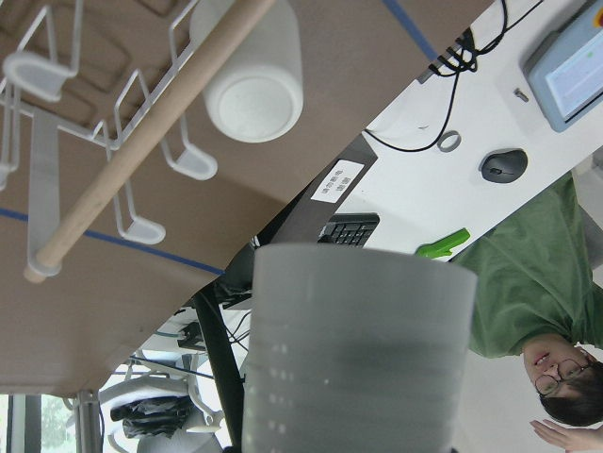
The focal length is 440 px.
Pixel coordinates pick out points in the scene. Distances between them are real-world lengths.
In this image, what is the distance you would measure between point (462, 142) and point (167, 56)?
0.579 metres

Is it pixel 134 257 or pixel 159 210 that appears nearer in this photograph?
pixel 159 210

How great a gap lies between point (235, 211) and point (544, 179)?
785 millimetres

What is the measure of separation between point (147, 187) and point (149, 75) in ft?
0.443

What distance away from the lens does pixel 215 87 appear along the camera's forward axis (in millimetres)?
241

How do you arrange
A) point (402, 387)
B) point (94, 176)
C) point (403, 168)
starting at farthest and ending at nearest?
point (403, 168)
point (94, 176)
point (402, 387)

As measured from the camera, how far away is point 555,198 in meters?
1.225

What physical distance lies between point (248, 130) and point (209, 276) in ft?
1.335

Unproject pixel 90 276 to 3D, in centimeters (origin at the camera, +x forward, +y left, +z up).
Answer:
(55.6, 27.0, -6.6)

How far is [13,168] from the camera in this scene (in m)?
0.238

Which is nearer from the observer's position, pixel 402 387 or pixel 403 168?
pixel 402 387

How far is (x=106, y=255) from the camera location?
0.536 metres

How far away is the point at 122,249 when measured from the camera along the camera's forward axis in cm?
53.9

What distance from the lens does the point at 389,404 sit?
11.2 cm

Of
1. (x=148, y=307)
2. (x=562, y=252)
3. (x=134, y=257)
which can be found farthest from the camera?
(x=562, y=252)

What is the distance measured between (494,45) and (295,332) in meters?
0.548

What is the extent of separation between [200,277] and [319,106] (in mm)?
309

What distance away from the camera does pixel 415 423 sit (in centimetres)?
11.4

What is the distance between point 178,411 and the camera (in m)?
2.000

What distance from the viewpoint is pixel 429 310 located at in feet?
0.376

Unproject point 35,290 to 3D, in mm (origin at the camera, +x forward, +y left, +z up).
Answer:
(539, 331, -81)

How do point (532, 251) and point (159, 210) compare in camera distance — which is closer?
point (159, 210)

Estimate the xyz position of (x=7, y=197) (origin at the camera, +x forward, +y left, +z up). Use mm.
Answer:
(427, 290, 27)
